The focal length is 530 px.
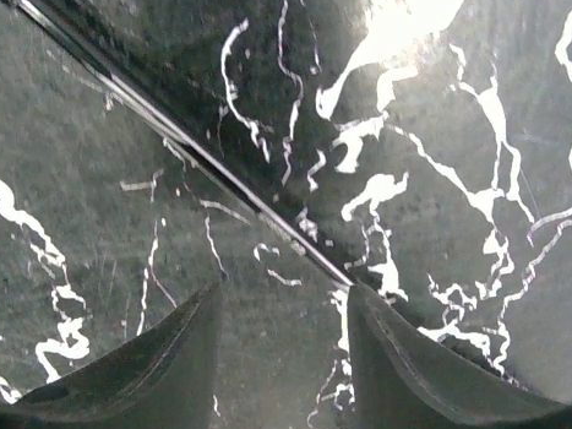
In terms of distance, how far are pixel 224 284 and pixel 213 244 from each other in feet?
0.064

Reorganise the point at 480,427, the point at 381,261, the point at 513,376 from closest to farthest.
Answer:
the point at 480,427
the point at 381,261
the point at 513,376

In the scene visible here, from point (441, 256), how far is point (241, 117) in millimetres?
85

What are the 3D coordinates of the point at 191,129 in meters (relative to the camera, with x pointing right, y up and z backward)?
(-0.026, 0.024, -0.148)

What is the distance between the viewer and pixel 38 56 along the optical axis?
0.134 meters

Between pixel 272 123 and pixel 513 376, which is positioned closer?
pixel 272 123

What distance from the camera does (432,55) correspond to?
137 mm

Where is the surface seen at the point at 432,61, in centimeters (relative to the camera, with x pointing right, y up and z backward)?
(3.8, 4.0, -13.8)

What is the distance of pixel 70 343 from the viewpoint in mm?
203

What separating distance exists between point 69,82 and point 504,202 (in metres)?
0.133

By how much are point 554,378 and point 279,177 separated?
0.534ft

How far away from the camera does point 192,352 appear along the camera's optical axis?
10.1 centimetres

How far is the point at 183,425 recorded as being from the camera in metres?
0.094

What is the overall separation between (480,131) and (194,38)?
0.274 ft

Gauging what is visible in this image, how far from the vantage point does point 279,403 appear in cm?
23.4

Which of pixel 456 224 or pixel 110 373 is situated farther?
pixel 456 224

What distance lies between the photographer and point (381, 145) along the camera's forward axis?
15.3cm

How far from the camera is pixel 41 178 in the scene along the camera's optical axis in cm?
15.6

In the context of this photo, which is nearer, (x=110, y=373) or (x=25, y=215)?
(x=110, y=373)

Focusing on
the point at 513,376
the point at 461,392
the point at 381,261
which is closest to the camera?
the point at 461,392

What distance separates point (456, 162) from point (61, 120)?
113mm

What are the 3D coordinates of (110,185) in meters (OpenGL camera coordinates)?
(-0.052, 0.009, -0.158)

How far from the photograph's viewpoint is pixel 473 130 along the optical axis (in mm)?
151
